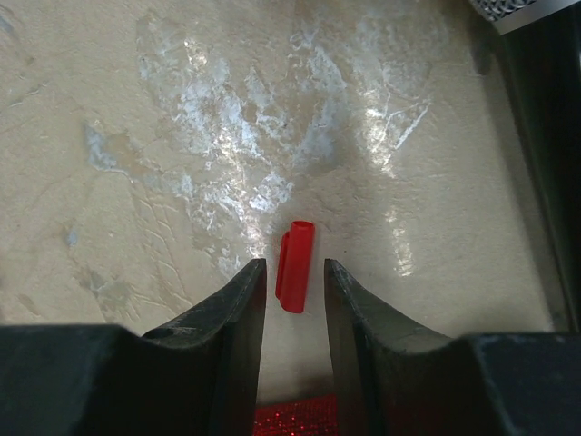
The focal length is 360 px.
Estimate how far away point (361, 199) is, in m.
0.158
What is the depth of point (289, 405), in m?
0.174
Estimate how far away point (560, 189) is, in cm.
12.8
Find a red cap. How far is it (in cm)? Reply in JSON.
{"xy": [293, 262], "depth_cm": 15.8}
